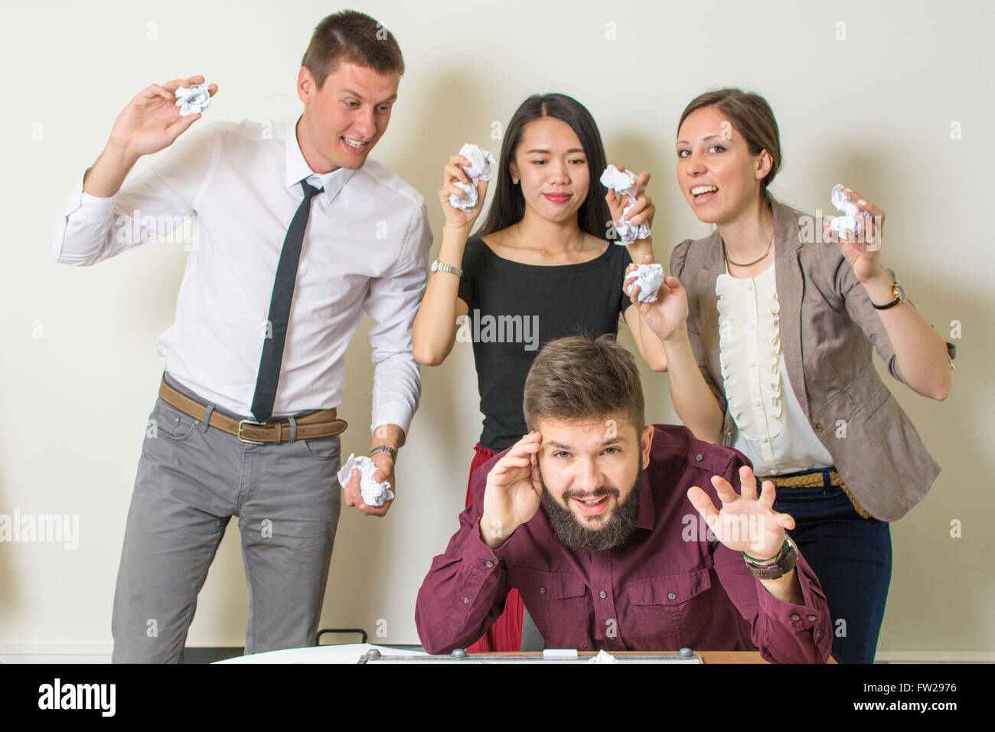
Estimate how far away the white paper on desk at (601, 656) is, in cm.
144.0
